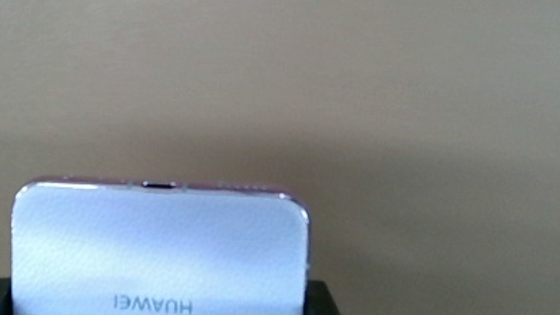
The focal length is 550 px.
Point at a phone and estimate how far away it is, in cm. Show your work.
Pixel: (159, 291)
Endpoints: (13, 308), (302, 308)
Size in the image = 302 - 13 = 289 px
True size ≈ 7.3 cm
Depth = focal length · true size / size in the image = 550 · 7.3 / 289 = 13.9 cm
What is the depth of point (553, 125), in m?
0.240
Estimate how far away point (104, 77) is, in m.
0.242
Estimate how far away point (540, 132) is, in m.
0.240
